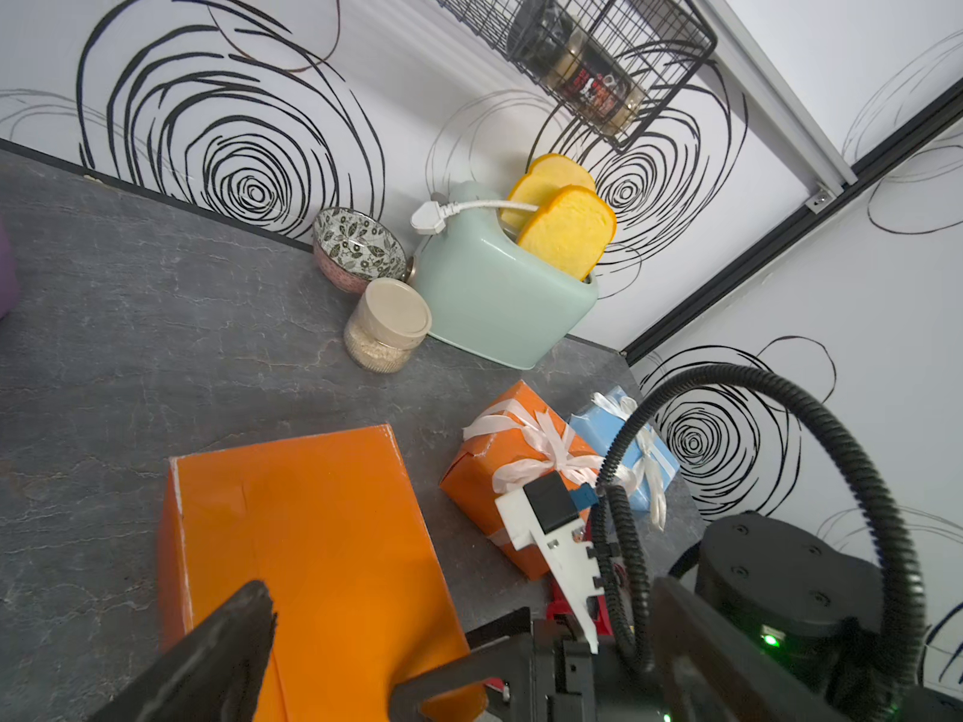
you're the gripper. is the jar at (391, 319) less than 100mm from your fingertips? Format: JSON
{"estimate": false}
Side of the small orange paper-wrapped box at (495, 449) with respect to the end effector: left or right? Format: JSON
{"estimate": "right"}
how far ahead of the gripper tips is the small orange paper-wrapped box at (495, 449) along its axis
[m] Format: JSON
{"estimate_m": 0.25}
